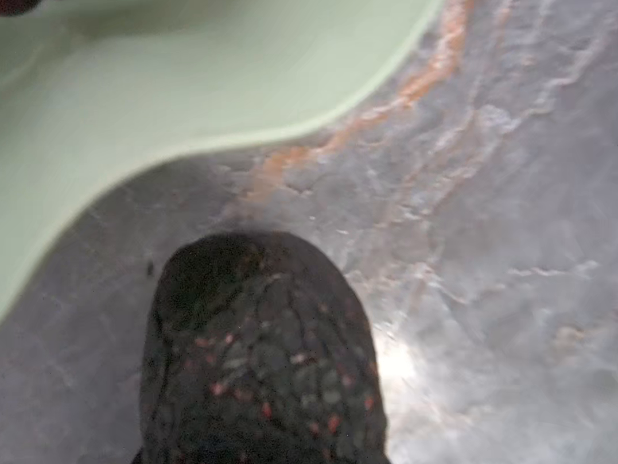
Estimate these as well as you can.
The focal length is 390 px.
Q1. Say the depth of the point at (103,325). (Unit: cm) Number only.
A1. 10.0

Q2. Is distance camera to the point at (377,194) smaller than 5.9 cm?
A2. no

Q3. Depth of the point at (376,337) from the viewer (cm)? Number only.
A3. 12.3

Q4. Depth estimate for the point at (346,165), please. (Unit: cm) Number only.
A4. 11.7

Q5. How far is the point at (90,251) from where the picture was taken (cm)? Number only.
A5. 9.8

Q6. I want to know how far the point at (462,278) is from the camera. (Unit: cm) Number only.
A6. 12.9

